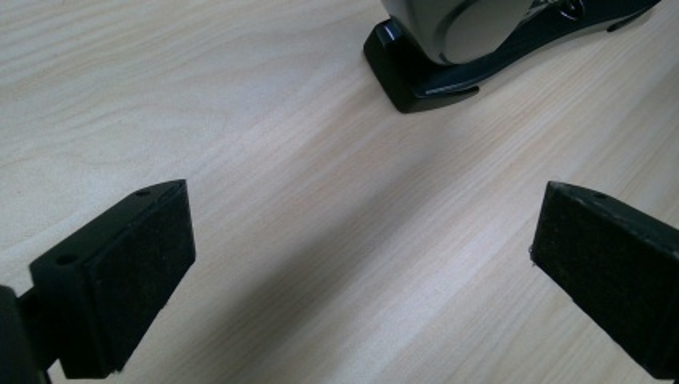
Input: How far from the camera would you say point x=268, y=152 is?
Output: About 15.6 centimeters.
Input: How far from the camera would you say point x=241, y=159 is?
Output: About 15.2 centimeters.
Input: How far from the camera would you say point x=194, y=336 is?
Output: About 12.9 centimeters.
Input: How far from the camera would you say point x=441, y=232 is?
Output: About 16.5 centimeters.
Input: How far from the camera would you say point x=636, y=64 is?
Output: About 23.6 centimeters.
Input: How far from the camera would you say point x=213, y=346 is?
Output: About 12.9 centimeters.
